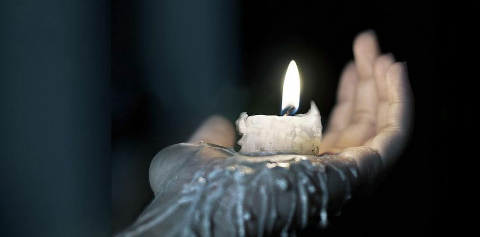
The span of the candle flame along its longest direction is 2.6 cm.
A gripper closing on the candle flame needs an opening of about 0.8 cm.
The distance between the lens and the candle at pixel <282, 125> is 30.5 cm.
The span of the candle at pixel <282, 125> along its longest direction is 4.0 cm.
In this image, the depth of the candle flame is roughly 32.7 cm.
